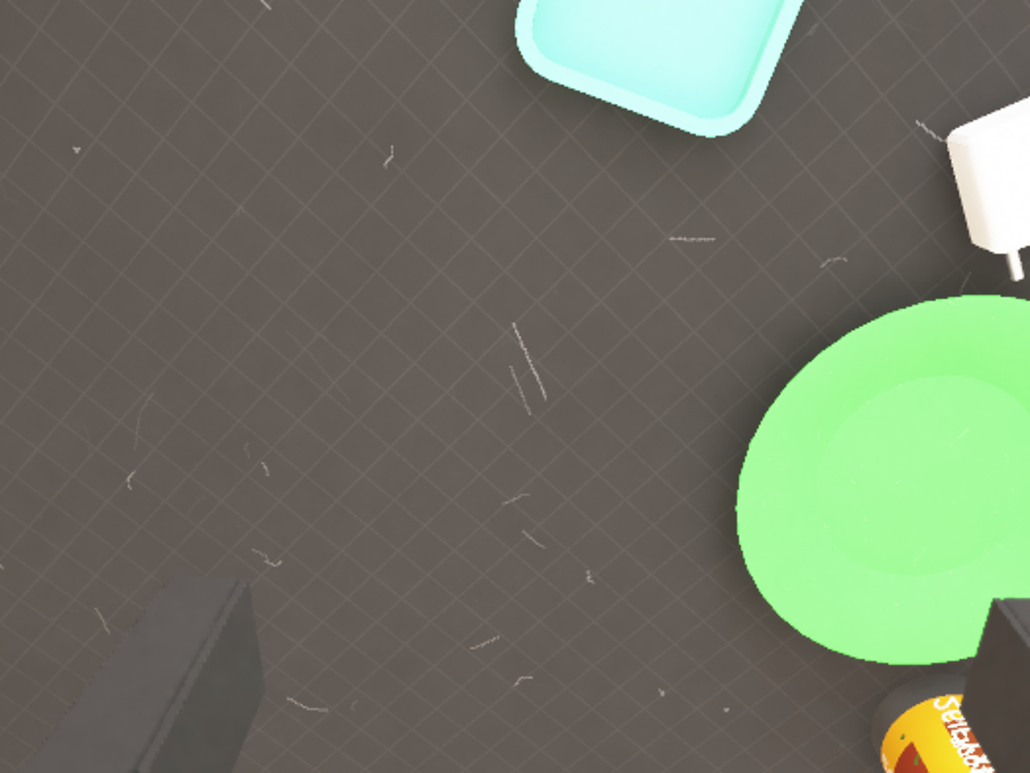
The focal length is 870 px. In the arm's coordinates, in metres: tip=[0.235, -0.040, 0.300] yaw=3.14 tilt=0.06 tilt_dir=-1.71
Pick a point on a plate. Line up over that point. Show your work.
Plate: pixel (944, 476)
Spot straight below the gripper: (566, 258)
Error right in the image ~ 0.162 m
Error up in the image ~ -0.089 m
Image right, in the arm's axes = (cos(yaw), sin(yaw)) = (cos(3.14), sin(3.14)) = (-1.000, 0.002)
Image up, in the arm's axes = (-sin(yaw), cos(yaw)) = (-0.002, -1.000)
Move = error right * image right + error up * image up = 0.162 * (-1.000, 0.002) + (-0.089) * (-0.002, -1.000) = (-0.162, 0.089) m
Target = tip + move = (0.235, -0.040) + (-0.162, 0.089) = (0.073, 0.049) m
Length of the move = sqrt((-0.162)**2 + 0.089**2) = 0.185 m
Already lined up (within 0.02 m)? 0.185 >= 0.02, so no
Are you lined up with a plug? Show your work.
Plug: pixel (1025, 176)
Spot straight below the gripper: (566, 258)
Error right in the image ~ 0.157 m
Error up in the image ~ 0.037 m
Image right, in the arm's axes = (cos(yaw), sin(yaw)) = (cos(3.14), sin(3.14)) = (-1.000, 0.002)
Image up, in the arm's axes = (-sin(yaw), cos(yaw)) = (-0.002, -1.000)
Move = error right * image right + error up * image up = 0.157 * (-1.000, 0.002) + 0.037 * (-0.002, -1.000) = (-0.157, -0.037) m
Target = tip + move = (0.235, -0.040) + (-0.157, -0.037) = (0.078, -0.077) m
Length of the move = sqrt((-0.157)**2 + (-0.037)**2) = 0.161 m
Lined up (within 0.02 m)? 0.161 >= 0.02, so no
